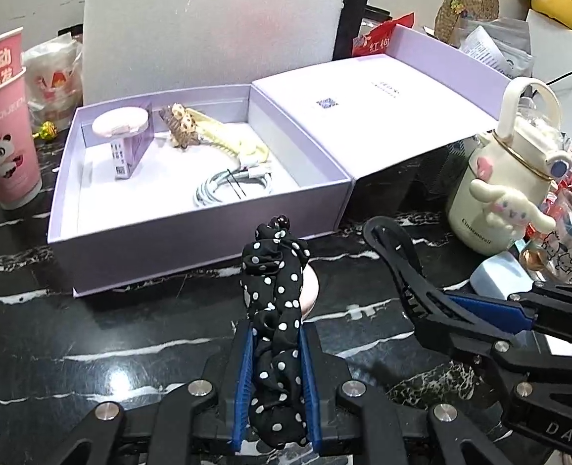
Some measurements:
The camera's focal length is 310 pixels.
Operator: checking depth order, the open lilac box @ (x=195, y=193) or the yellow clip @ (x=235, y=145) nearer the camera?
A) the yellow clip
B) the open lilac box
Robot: B
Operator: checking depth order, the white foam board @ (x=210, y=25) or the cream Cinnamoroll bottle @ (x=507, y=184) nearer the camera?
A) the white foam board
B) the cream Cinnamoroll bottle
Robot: B
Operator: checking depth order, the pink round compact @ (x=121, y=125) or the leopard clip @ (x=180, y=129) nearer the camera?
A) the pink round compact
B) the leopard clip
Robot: A
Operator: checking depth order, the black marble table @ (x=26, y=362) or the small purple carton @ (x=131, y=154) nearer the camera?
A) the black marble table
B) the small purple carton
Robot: A
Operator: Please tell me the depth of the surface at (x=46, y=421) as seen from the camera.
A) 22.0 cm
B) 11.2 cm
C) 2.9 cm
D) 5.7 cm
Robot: B
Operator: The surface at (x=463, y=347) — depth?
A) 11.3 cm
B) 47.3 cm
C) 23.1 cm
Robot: A
